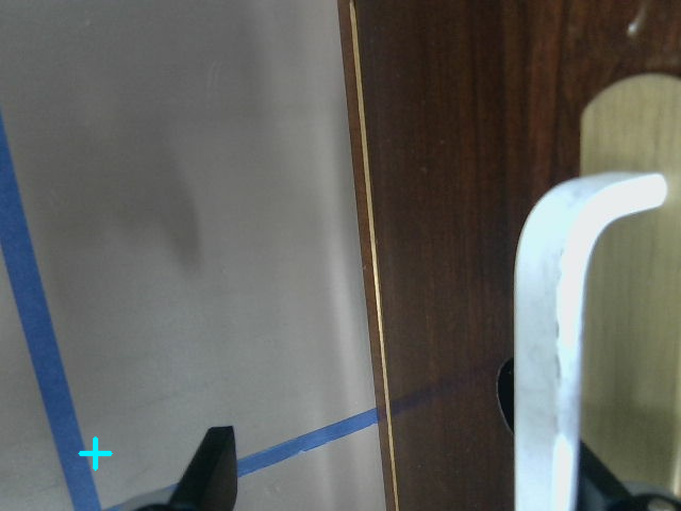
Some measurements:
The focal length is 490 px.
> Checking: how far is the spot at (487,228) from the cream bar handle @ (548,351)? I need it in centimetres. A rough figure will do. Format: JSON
{"value_cm": 7}
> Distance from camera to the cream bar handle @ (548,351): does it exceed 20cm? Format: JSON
{"value": false}
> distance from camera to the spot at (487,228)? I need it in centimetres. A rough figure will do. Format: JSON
{"value_cm": 17}
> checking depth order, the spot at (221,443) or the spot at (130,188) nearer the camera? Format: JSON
{"value": "spot at (221,443)"}
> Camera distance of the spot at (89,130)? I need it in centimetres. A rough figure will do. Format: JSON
{"value_cm": 19}
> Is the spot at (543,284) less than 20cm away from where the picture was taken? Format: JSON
{"value": true}
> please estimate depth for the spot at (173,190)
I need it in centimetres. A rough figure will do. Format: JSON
{"value_cm": 21}
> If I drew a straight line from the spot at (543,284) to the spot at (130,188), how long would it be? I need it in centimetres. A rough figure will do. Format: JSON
{"value_cm": 17}
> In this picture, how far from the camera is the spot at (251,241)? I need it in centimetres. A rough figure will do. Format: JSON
{"value_cm": 23}
